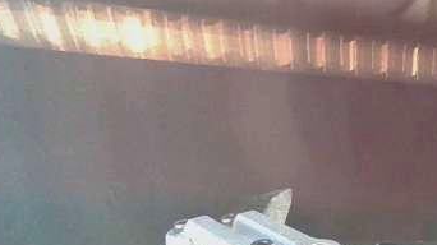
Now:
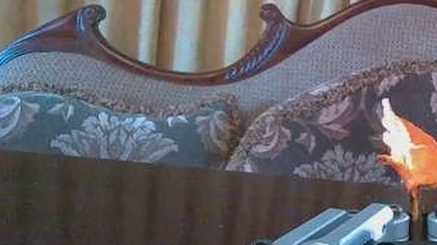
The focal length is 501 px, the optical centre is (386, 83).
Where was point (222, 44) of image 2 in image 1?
out of view
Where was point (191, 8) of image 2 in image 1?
out of view
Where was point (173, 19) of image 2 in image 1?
out of view
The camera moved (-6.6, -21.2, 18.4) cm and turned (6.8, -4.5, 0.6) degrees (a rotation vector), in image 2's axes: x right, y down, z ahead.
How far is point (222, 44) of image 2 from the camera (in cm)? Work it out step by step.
Same point in image 1: out of view, so can't triangulate
Depth by eye: about 219.1 cm
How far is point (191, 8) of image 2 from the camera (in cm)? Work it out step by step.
Same point in image 1: out of view, so can't triangulate
Depth by eye: about 211.8 cm
